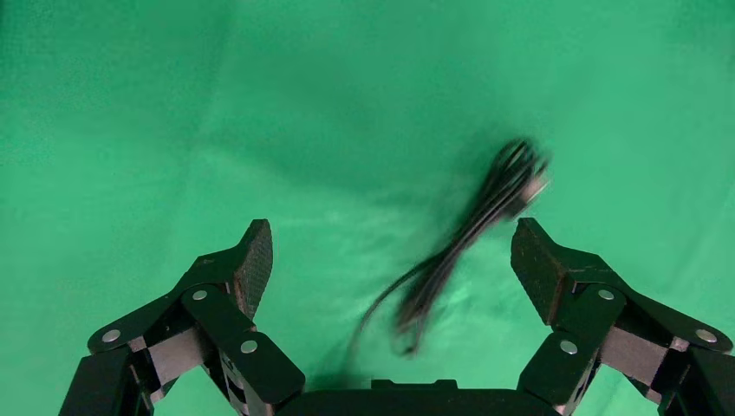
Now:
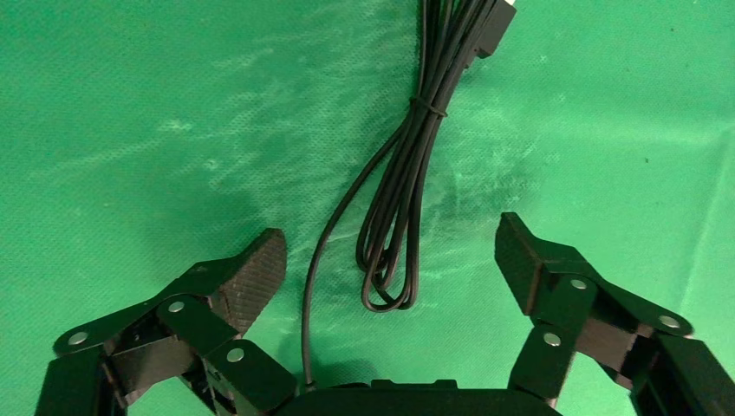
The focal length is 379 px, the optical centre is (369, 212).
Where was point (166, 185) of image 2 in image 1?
[308, 286]
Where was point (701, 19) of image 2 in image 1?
[616, 251]
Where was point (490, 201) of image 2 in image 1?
[478, 331]
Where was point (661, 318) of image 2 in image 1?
on the gripper
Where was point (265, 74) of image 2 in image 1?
[374, 240]
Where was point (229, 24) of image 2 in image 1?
[363, 214]
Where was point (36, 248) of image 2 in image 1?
hidden
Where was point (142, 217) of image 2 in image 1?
[290, 300]
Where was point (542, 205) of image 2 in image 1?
[508, 339]
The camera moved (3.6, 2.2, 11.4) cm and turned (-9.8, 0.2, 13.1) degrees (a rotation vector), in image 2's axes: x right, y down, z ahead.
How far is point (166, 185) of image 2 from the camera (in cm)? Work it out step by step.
Same point in image 1: (308, 286)
Lens distortion: small
Without the rotation = (308, 286) rotated by (9.8, -0.2, -13.1) degrees = (319, 233)
Parallax in x = 319 - 166 = 153 px
Pixels from centre = 319 - 369 = -50 px
Depth = (focal length * move right - pixels from centre * move ahead) / parallax = (379 * 3.6 - (-50) * 11.4) / 153 = (1364.4 - (-570)) / 153 = 1934.4 / 153 = 12.6 cm
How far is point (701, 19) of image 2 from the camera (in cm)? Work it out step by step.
Same point in image 1: (616, 251)
Lens distortion: small
Without the rotation = (616, 251) rotated by (9.8, -0.2, -13.1) degrees = (612, 129)
Parallax in y = 129 - 19 = 110 px
Pixels from centre = 129 - 212 = -83 px
Depth = (focal length * move down - pixels from centre * move ahead) / parallax = (379 * 2.2 - (-83) * 11.4) / 110 = (833.8 - (-946.2)) / 110 = 1780 / 110 = 16.2 cm
